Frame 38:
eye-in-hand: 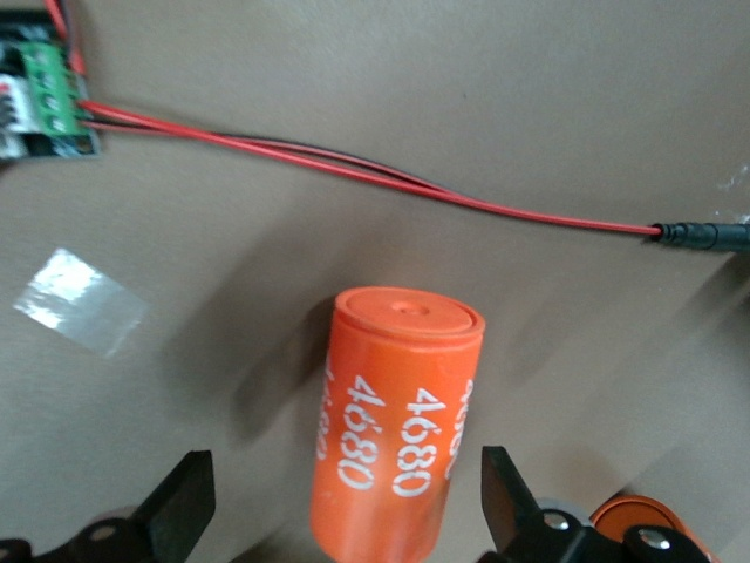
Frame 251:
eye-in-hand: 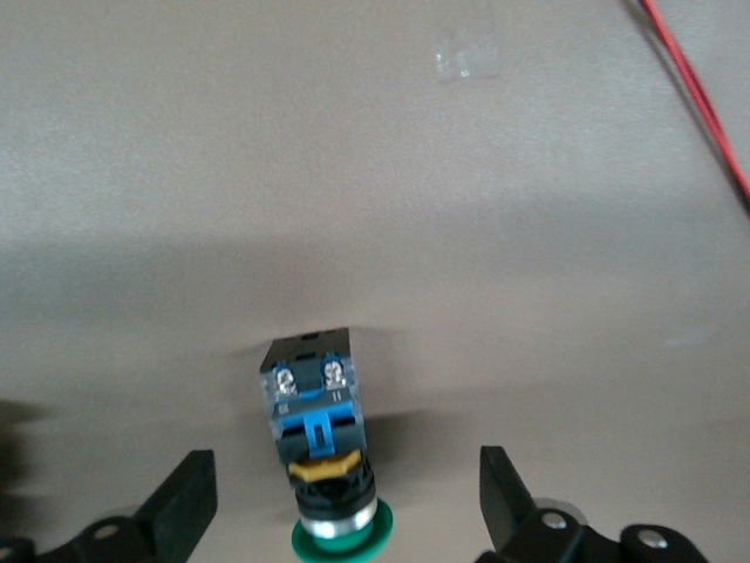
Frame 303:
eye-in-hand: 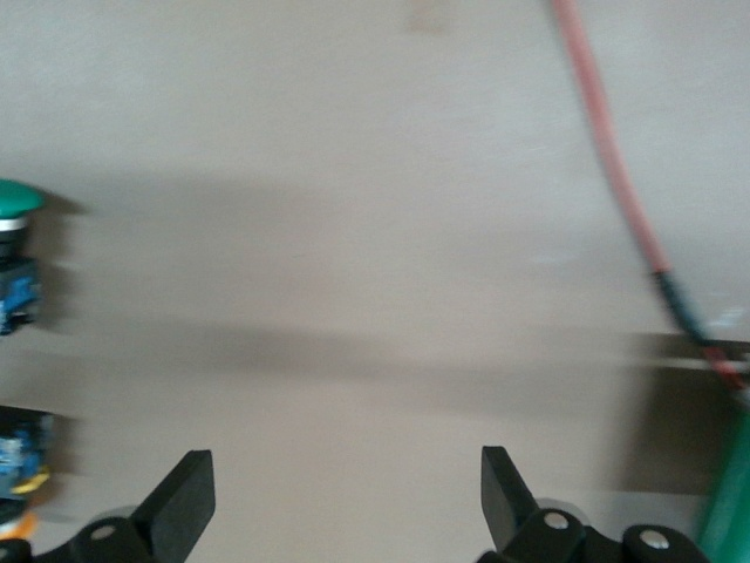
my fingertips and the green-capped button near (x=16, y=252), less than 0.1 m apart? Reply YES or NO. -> NO.
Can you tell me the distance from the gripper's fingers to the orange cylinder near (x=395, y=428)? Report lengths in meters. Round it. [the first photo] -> ~0.05 m.
